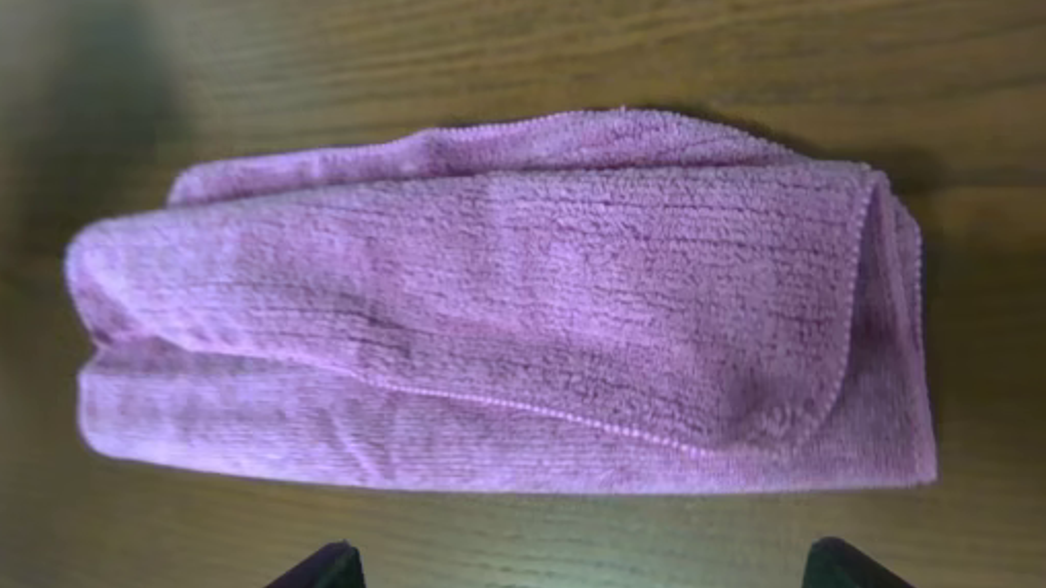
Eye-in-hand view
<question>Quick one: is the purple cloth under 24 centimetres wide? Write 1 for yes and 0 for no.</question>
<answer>1</answer>
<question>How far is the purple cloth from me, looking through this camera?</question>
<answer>About 19.1 centimetres</answer>
